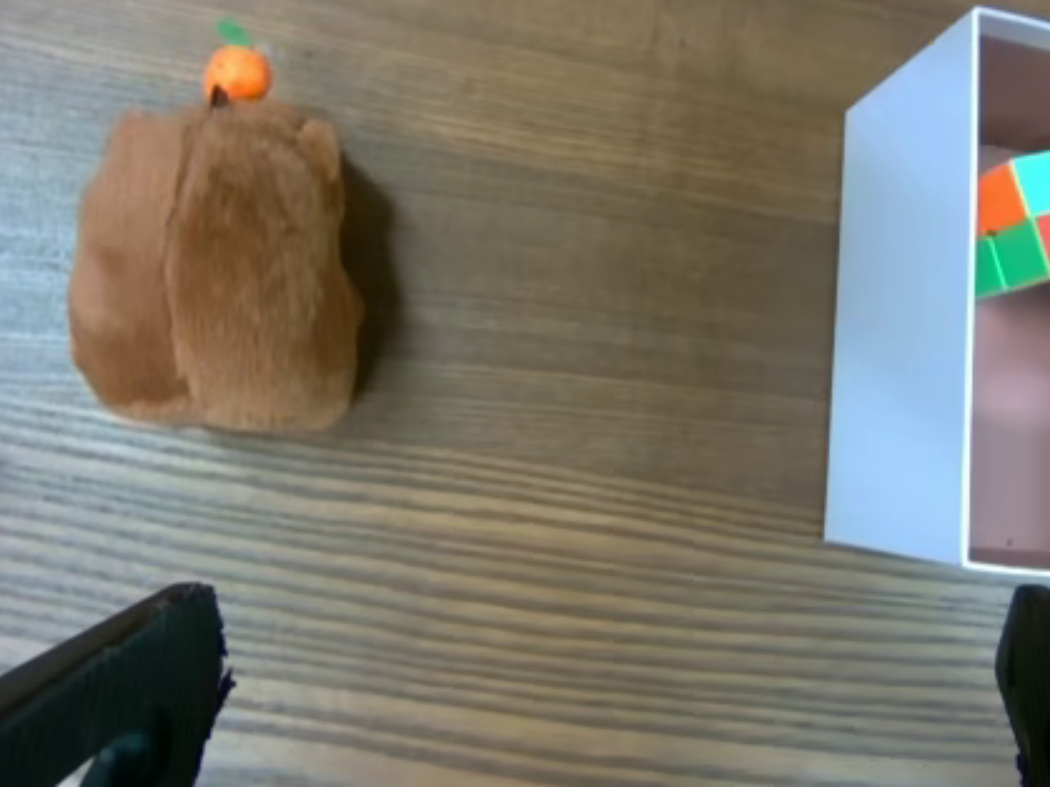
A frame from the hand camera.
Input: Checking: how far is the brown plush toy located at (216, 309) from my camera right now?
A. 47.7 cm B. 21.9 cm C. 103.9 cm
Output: B
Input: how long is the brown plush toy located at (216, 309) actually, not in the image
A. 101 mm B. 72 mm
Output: A
